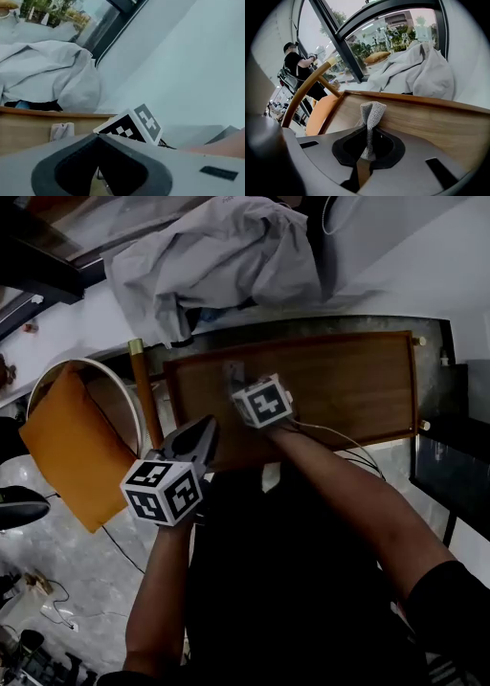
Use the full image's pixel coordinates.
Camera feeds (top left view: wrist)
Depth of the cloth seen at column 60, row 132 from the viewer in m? about 0.231 m
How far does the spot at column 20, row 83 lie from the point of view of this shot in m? about 0.361 m
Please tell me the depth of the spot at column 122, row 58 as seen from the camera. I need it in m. about 0.602 m
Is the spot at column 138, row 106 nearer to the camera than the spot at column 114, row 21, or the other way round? the spot at column 138, row 106
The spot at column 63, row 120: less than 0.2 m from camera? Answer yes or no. no
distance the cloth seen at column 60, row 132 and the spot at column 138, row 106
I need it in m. about 0.179 m
